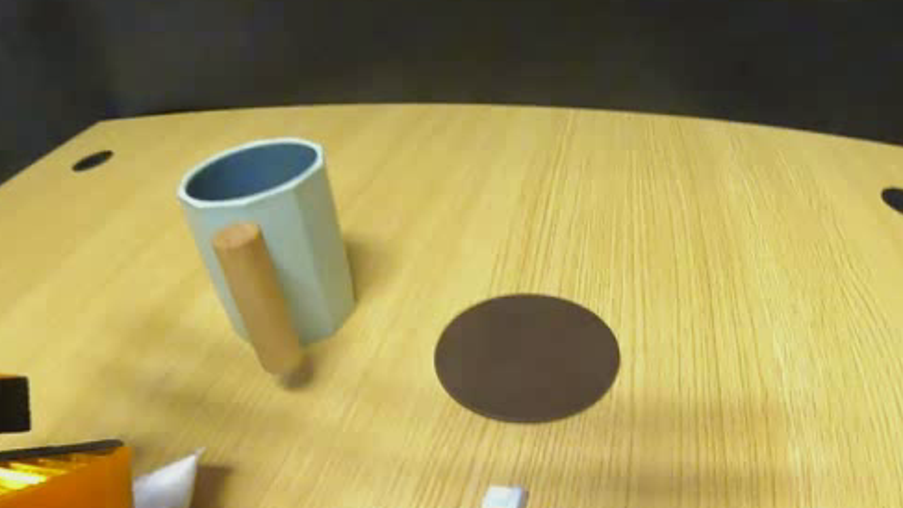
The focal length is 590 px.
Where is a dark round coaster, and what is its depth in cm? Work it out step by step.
Location: (523, 345)
Opposite edges: (434, 358), (618, 358)
Span in pixels = 618 - 434 = 184 px
Actual span ≈ 8.3 cm
Depth = focal length * actual span / span in pixels = 590 * 8.3 / 184 = 26.6 cm
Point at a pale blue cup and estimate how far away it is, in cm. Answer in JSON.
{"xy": [251, 169], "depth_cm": 27.2}
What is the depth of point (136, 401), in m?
0.252
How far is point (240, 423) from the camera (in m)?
0.241
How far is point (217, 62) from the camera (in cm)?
58.3
